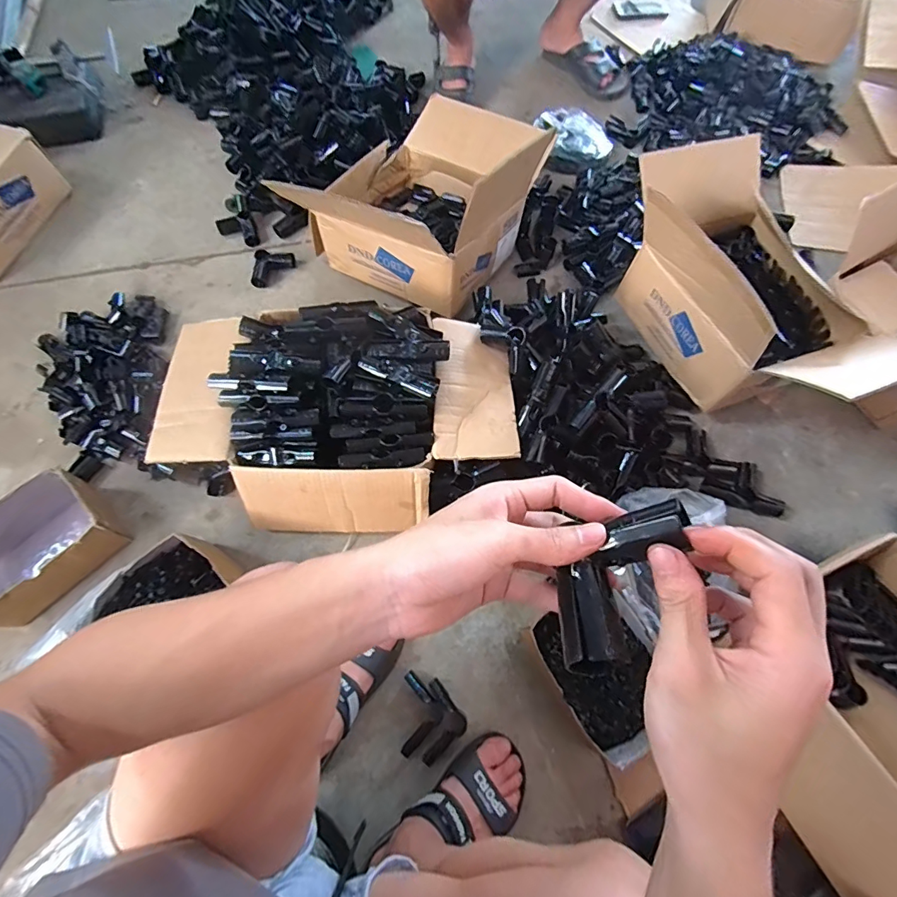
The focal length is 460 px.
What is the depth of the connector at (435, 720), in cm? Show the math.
Endpoints: (432, 678), (432, 764)
True size ≈ 12.7 cm
Size in the image = 764 - 678 = 86 px
Depth = focal length × true size / size in the image = 460 × 12.7 / 86 = 67.9 cm
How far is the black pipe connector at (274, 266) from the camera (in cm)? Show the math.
Endpoints: (253, 267), (296, 267)
True size ≈ 9.4 cm
Size in the image = 296 - 253 = 43 px
Depth = focal length × true size / size in the image = 460 × 9.4 / 43 = 100.6 cm
